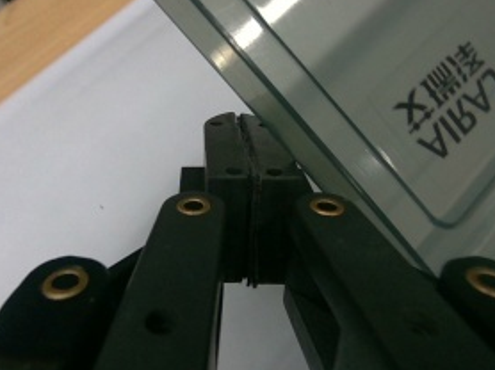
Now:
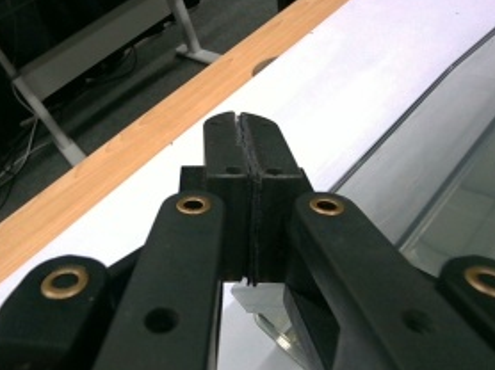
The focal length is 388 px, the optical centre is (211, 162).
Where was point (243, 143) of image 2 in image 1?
on the gripper
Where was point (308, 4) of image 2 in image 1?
out of view
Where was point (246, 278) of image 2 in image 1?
on the gripper
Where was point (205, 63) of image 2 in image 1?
out of view
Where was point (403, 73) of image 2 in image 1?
out of view
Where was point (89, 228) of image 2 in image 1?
[35, 112]
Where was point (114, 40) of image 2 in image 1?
out of view
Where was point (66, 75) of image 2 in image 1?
out of view
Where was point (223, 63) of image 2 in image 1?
out of view
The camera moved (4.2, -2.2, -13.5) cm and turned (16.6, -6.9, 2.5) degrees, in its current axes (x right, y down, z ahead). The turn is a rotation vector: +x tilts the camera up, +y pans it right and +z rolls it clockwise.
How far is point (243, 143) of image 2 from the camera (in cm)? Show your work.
In image 1: it moves with the camera, so can't triangulate
Estimated depth ≈ 10.1 cm
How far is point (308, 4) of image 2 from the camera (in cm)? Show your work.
In image 1: out of view, so can't triangulate
Estimated depth ≈ 51.1 cm
